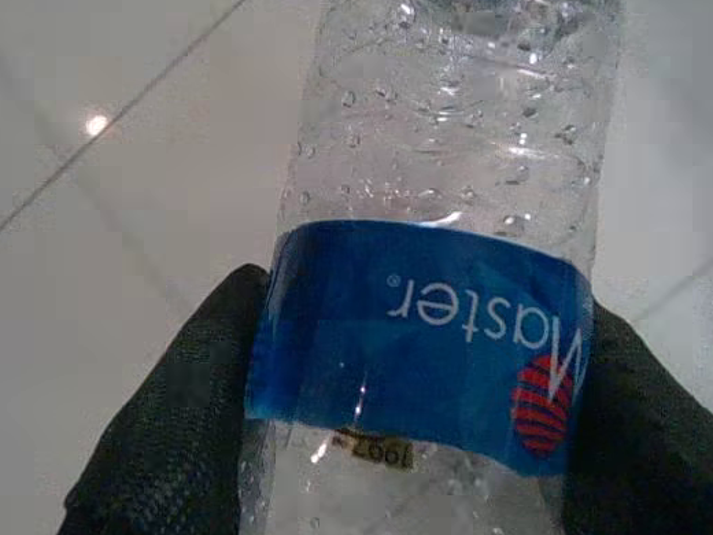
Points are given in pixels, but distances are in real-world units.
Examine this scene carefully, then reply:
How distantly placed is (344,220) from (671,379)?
0.157 feet

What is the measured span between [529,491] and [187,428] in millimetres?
42

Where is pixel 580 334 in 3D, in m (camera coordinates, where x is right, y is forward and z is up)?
(0.029, 0.074, -0.009)

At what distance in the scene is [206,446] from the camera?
65 millimetres

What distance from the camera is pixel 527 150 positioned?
0.084m

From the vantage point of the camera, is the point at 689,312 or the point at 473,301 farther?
the point at 689,312

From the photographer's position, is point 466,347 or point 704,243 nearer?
point 466,347

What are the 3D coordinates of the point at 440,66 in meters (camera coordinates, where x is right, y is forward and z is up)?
(0.013, 0.088, 0.032)

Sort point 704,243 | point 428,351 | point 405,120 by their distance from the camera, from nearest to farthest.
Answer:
point 428,351 < point 405,120 < point 704,243

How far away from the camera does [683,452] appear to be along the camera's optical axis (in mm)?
62

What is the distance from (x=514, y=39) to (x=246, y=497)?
7.9 cm

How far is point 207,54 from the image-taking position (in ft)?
2.172

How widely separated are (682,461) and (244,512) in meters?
0.053

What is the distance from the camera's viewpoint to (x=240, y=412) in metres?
0.073

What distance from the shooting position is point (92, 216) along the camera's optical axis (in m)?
0.685

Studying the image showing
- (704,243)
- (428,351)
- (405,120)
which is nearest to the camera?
(428,351)

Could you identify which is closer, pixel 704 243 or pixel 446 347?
pixel 446 347

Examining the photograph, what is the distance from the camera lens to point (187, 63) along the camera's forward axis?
0.668 metres

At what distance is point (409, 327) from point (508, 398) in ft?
0.048

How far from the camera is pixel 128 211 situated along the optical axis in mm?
672

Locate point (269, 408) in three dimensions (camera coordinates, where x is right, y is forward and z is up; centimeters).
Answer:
(-1.1, 7.2, -1.8)

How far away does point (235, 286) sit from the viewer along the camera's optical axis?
0.287ft

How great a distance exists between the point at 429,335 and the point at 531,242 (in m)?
0.022
